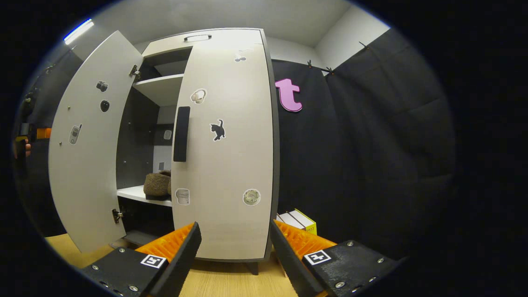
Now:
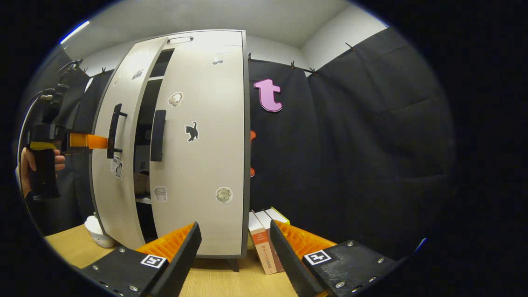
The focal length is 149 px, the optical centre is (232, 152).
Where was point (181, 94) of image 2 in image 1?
[205, 91]
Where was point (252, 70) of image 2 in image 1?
[274, 68]
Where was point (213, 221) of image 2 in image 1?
[238, 224]
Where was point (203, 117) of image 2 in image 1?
[229, 115]
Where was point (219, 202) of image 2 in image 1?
[246, 205]
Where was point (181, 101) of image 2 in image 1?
[205, 98]
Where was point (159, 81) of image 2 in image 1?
[179, 79]
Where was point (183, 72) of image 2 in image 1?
[204, 69]
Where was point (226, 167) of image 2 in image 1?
[254, 167]
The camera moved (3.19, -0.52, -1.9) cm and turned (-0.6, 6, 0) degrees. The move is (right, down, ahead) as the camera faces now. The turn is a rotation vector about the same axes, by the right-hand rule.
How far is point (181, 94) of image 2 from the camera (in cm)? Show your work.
In image 1: (205, 91)
Lens distortion: too large to triangulate
Depth ≈ 38.8 cm
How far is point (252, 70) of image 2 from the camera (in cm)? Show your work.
In image 1: (274, 68)
Lens distortion: too large to triangulate
Depth ≈ 94.1 cm
